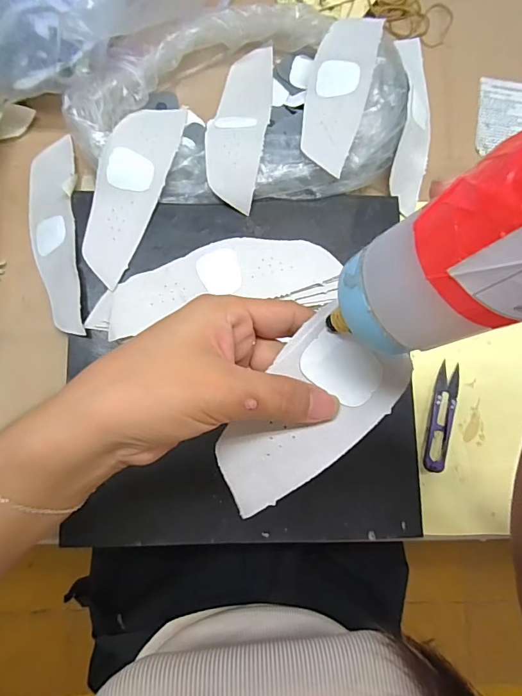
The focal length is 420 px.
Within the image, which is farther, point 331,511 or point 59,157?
point 59,157

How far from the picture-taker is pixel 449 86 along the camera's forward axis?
0.567 meters

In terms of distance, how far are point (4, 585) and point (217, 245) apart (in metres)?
1.108

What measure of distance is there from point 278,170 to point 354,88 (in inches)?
4.24

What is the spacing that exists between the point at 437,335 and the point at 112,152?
0.334 m

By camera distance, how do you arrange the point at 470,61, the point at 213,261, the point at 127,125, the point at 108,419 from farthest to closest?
the point at 470,61 > the point at 127,125 > the point at 213,261 > the point at 108,419

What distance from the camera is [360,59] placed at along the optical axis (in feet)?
1.256

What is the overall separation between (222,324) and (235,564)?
1.065ft

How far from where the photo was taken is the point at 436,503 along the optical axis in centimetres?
37.7

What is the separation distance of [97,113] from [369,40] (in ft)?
0.831

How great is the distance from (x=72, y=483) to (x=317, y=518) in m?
0.226

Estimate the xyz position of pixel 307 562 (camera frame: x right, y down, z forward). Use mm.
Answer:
(50, 229, 449)

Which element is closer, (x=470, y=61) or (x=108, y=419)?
(x=108, y=419)

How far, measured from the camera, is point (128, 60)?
0.380m

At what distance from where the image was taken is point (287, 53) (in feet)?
1.391

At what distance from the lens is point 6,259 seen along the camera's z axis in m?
0.390

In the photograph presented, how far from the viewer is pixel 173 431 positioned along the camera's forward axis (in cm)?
17.3

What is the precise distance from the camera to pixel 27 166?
0.407 meters

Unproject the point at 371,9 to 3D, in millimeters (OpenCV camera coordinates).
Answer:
(116, -354, 440)

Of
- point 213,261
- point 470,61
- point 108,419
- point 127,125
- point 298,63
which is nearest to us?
point 108,419

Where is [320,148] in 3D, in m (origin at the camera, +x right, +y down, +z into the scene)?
(0.053, -0.177, 0.374)

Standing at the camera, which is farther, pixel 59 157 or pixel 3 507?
pixel 59 157

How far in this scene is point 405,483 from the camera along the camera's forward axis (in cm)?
36.0
